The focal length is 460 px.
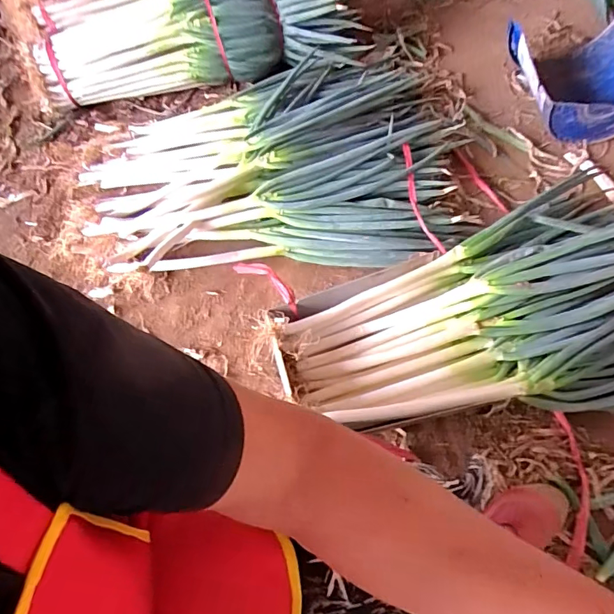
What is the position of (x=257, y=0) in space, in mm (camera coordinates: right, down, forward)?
(-134, -833, 1255)

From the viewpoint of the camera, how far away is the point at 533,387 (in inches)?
29.23

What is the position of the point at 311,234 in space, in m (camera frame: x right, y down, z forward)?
(0.010, -0.165, 1.046)

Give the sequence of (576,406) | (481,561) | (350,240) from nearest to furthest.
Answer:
(481,561), (576,406), (350,240)

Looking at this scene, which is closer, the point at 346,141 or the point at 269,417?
the point at 269,417

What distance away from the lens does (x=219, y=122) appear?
4.121 ft

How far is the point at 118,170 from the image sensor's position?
1207mm

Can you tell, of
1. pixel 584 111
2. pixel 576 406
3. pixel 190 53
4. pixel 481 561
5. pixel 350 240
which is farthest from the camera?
pixel 190 53

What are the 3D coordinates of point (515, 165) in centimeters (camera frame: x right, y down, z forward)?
(56.1, -38.1, 124.1)

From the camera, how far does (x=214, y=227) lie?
1.055 metres

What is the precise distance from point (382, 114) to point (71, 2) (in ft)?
3.678

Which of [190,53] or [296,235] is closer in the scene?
[296,235]

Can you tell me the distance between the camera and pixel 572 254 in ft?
2.778

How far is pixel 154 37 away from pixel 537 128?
1113mm

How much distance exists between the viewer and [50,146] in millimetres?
1270

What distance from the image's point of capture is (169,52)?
4.277ft

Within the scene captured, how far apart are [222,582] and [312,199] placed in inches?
32.55

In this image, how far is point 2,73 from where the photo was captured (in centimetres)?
152.5

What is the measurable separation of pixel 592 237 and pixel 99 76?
1.399m

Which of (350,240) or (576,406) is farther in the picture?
(350,240)

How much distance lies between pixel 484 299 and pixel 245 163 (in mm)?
657

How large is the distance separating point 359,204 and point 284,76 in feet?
1.819

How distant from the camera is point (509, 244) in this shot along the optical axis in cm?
97.0
